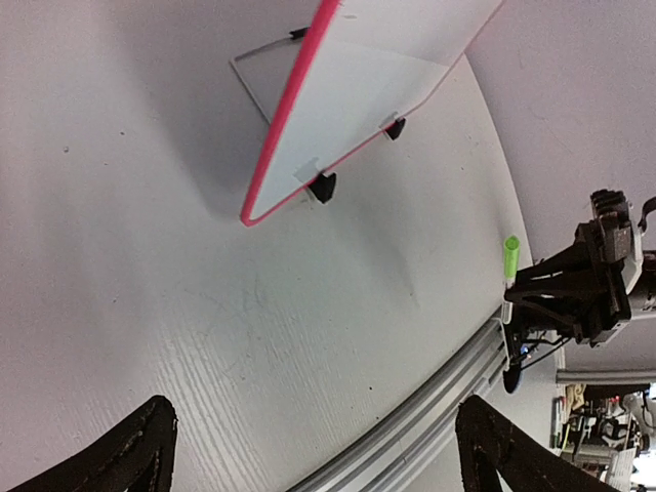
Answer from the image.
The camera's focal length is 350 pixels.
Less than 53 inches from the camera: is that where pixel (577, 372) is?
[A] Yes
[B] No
[A]

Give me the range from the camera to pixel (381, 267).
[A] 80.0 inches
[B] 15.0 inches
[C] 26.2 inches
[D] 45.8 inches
[B]

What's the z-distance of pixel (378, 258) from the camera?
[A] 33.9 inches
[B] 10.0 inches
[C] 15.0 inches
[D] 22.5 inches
[C]

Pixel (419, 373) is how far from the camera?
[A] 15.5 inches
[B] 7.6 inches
[A]

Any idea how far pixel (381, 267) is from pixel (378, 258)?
0.4 inches.

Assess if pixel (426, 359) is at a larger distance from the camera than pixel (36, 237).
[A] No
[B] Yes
[B]

